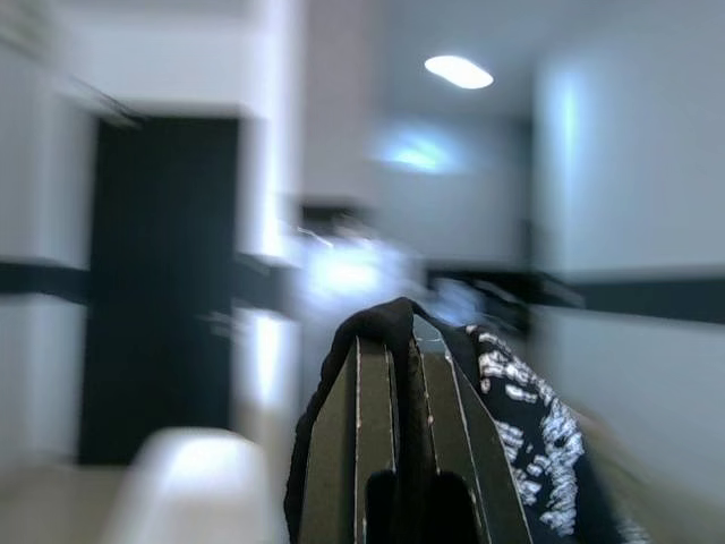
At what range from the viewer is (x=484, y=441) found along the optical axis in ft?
0.230

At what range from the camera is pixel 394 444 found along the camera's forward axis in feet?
0.228

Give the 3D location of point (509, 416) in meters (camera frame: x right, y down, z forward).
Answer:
(0.036, 0.037, 0.113)

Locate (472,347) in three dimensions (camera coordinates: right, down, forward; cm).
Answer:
(3.1, 2.2, 12.8)

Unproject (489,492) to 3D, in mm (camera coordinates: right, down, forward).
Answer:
(18, 31, 63)

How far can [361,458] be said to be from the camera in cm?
6.7

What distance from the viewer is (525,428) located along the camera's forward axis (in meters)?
0.112

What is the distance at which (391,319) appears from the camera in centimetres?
9.4

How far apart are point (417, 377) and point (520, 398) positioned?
48mm

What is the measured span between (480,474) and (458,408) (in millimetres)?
11

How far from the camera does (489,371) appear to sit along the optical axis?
12.1 cm

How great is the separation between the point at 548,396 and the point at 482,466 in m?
0.063

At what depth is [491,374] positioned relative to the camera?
0.120 meters

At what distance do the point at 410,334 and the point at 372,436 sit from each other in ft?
0.086

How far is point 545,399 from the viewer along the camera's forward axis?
0.119 metres

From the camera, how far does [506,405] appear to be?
0.114m
